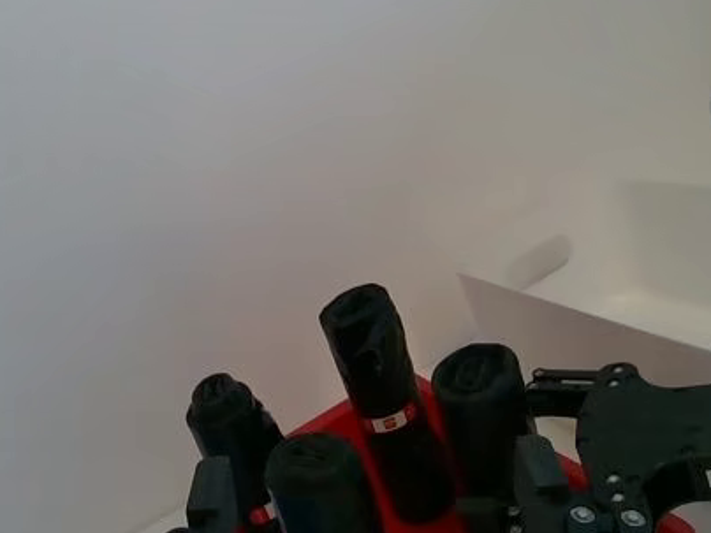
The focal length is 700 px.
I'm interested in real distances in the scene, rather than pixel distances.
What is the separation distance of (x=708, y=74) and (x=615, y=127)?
152mm

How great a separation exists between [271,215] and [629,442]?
32.6cm

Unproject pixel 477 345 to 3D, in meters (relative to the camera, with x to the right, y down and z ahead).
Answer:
(0.058, 0.038, 0.334)

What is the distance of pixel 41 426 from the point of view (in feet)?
1.58

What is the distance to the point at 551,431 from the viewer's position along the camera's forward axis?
0.51 m

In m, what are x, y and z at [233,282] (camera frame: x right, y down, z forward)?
(-0.093, 0.012, 0.530)

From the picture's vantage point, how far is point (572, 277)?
24.24 inches

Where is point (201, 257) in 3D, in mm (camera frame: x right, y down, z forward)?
(-114, -7, 514)

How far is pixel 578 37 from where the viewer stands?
0.65 metres

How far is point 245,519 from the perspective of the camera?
37.5 centimetres

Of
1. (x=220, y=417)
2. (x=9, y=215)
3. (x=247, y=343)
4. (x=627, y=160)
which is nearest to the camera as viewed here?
(x=220, y=417)

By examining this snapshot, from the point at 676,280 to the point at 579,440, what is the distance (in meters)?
0.35

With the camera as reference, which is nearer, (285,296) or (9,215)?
(9,215)

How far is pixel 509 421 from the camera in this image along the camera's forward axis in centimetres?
30.5

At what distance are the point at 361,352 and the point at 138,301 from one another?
0.631ft

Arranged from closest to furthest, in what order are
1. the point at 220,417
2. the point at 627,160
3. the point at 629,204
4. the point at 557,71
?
1. the point at 220,417
2. the point at 629,204
3. the point at 557,71
4. the point at 627,160

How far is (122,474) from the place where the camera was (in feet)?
1.70

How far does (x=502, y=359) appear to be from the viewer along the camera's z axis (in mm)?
317

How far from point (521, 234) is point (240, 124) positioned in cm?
24.9

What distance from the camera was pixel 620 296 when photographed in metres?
0.63

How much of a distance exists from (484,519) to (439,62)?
387mm

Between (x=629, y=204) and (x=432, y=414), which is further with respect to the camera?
(x=629, y=204)

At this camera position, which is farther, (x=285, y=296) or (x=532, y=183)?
(x=532, y=183)
